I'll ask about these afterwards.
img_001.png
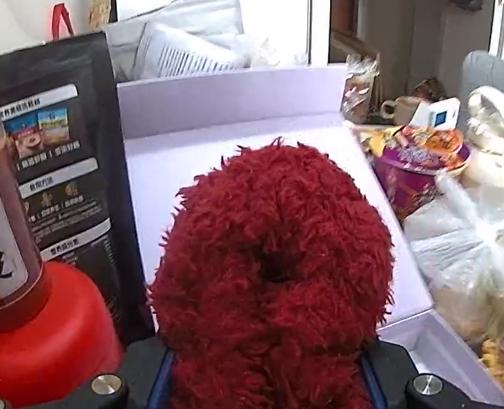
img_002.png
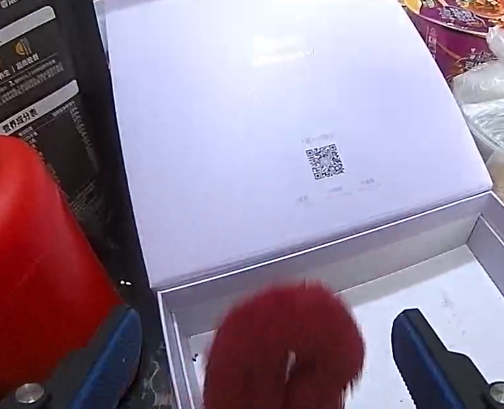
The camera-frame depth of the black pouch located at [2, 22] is 172 millimetres.
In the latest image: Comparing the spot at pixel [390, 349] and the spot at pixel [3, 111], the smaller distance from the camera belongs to the spot at pixel [3, 111].
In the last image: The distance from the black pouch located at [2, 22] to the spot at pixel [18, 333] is 161 millimetres.
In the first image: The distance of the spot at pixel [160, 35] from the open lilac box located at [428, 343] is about 450 millimetres.
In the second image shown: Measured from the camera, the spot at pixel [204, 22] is 254 millimetres away.
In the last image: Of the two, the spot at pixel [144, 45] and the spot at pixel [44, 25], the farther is the spot at pixel [144, 45].
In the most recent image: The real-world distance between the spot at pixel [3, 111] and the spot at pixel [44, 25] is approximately 54 millimetres.
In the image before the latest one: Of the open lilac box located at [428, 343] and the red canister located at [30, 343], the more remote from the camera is the open lilac box.
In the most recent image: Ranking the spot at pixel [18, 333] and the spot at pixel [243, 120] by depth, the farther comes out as the spot at pixel [243, 120].
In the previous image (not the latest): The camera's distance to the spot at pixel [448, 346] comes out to 290 millimetres.
